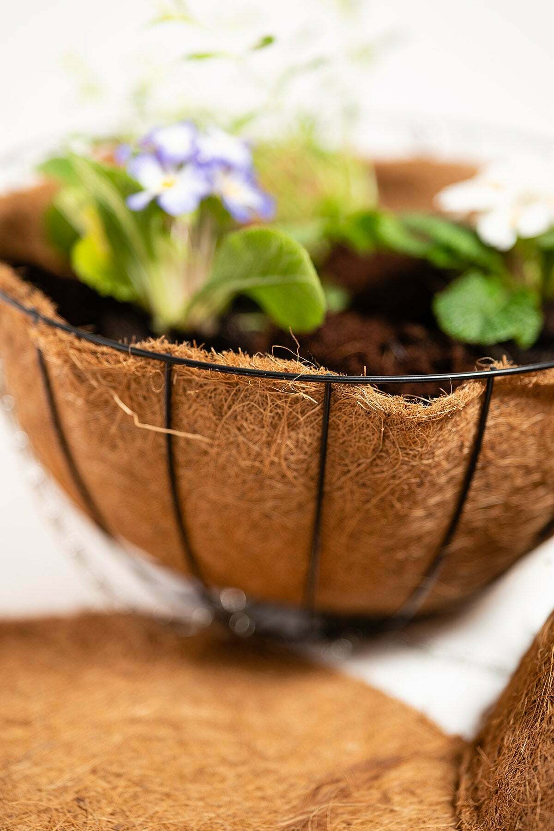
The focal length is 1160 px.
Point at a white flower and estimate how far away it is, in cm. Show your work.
Location: (167, 185)
Edge pixels: (129, 174), (207, 194)
Size in the image = sqrt((207 - 129)**2 + (194 - 174)**2) = 81 px
True size ~ 3.4 cm
Depth = focal length * true size / size in the image = 1160 * 3.4 / 81 = 48.7 cm
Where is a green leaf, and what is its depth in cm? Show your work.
Location: (265, 279)
Edge pixels: (213, 264), (325, 298)
Size in the image = sqrt((325 - 213)**2 + (298 - 264)**2) = 117 px
True size ~ 4.8 cm
Depth = focal length * true size / size in the image = 1160 * 4.8 / 117 = 47.6 cm
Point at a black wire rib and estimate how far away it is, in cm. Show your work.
Location: (453, 523)
Edge pixels: (403, 626), (492, 376)
Size in the image = sqrt((492 - 403)**2 + (626 - 376)**2) = 265 px
True size ~ 11.9 cm
Depth = focal length * true size / size in the image = 1160 * 11.9 / 265 = 52.1 cm
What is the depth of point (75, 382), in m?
0.469
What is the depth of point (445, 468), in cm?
46.3
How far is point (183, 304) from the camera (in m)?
0.556
